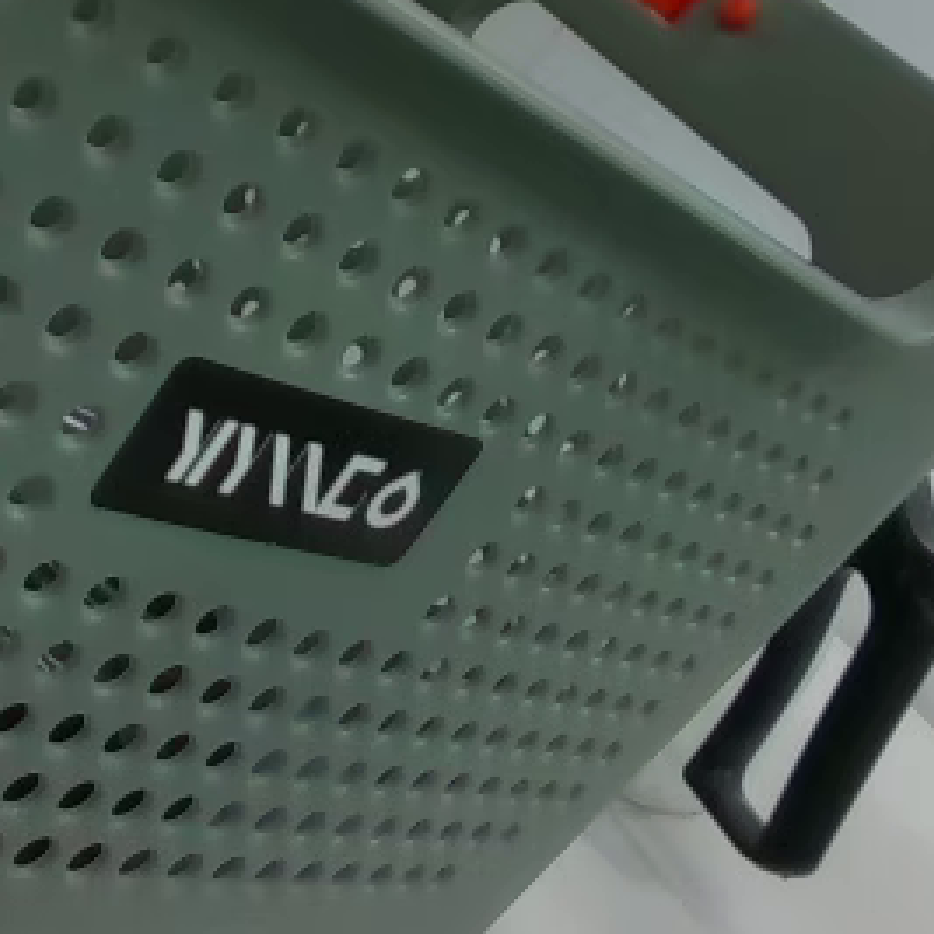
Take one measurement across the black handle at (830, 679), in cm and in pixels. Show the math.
Physical span ≈ 9.9 cm
Endpoints: (736, 844), (931, 504)
Span in pixels = √((931 − 736)² + (844 − 504)²) = 392 px
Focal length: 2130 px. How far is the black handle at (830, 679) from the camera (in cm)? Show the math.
Depth = focal length × physical span ÷ span in pixels = 2130 × 9.9 ÷ 392 = 53.8 cm
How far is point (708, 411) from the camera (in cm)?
30.4
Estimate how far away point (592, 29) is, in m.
0.47
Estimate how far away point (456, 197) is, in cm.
24.0
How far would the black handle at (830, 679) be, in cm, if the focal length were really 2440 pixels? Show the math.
Depth = focal length × physical span ÷ span in pixels = 2440 × 9.9 ÷ 392 = 61.6 cm
